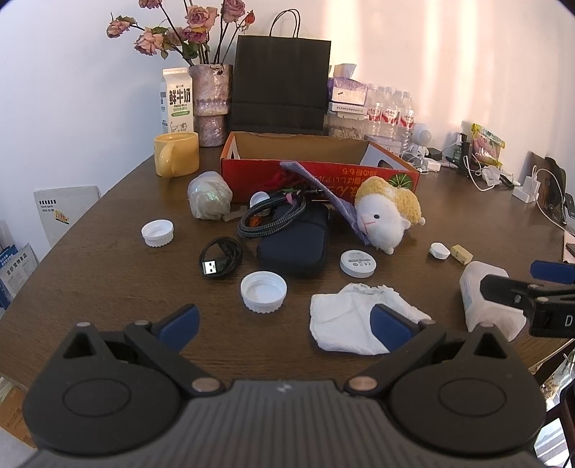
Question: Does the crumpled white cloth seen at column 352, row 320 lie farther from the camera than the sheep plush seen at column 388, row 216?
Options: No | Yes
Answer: No

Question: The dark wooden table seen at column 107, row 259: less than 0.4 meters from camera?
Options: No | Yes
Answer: Yes

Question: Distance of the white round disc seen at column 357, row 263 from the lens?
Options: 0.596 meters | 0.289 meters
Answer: 0.289 meters

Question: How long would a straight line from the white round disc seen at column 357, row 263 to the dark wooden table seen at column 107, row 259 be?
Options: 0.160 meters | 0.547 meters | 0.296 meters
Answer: 0.296 meters

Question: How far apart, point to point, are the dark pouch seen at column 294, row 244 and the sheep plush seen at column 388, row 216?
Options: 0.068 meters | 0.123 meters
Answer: 0.123 meters

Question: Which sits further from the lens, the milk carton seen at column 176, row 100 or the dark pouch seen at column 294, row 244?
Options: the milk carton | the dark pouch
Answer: the milk carton

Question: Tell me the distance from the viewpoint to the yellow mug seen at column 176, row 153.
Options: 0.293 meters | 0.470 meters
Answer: 0.470 meters

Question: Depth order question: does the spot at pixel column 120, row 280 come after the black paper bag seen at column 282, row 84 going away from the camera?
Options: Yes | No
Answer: No

